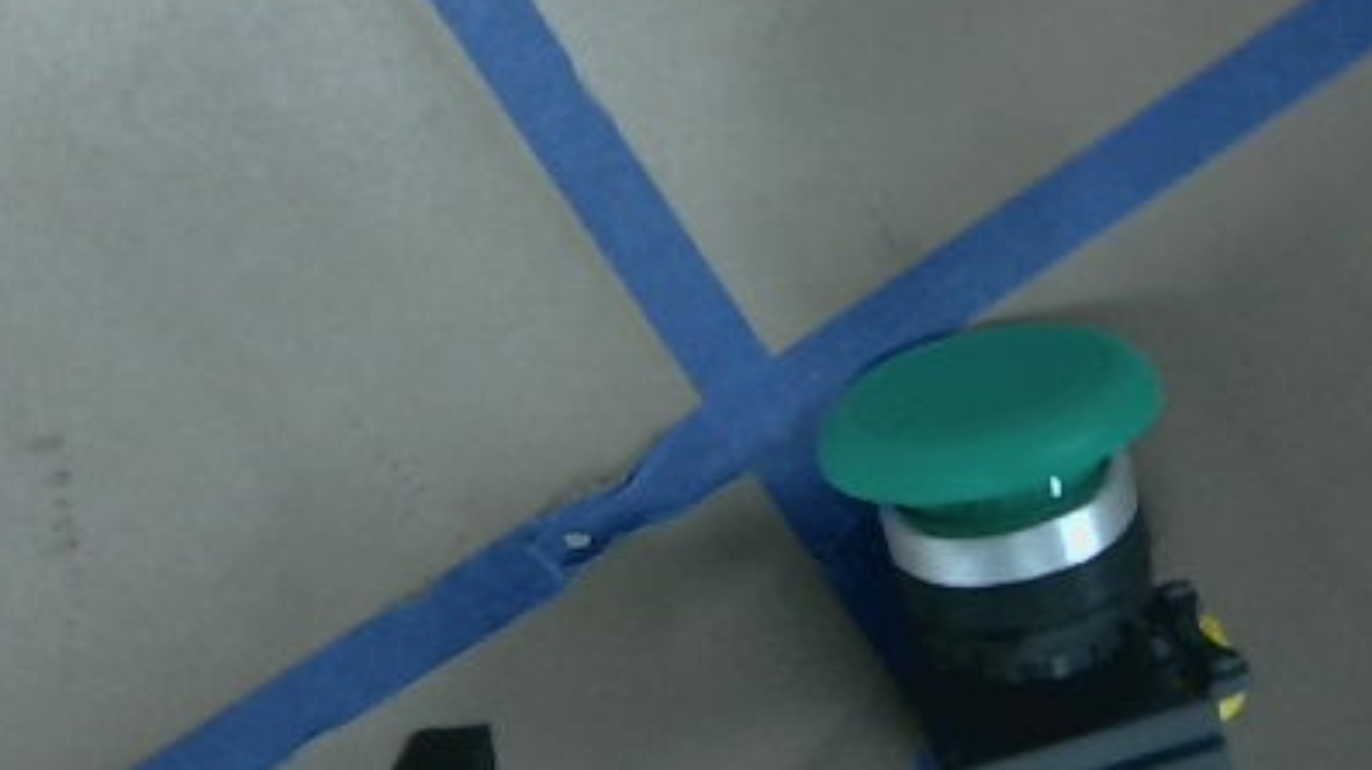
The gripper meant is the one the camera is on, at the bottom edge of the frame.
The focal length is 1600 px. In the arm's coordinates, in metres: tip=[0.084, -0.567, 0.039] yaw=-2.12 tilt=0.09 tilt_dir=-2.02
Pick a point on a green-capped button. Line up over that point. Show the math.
Green-capped button: pixel (990, 429)
Going straight down, the gripper lands at: (946, 673)
Gap right in the picture ≈ 0.005 m
Gap up in the picture ≈ 0.029 m
Picture right, in the arm's axes = (cos(yaw), sin(yaw)) = (cos(-2.12), sin(-2.12)) = (-0.522, -0.853)
Picture up, in the arm's axes = (-sin(yaw), cos(yaw)) = (0.853, -0.522)
Move = gap right · picture right + gap up · picture up = 0.005 · (-0.522, -0.853) + 0.029 · (0.853, -0.522) = (0.022, -0.019) m
Goal = tip + move = (0.084, -0.567) + (0.022, -0.019) = (0.106, -0.586) m
Distance to move = √(0.022² + (-0.019)²) = 0.029 m
Lined up to begin with (within 0.02 m)? 0.029 ≥ 0.02, so no
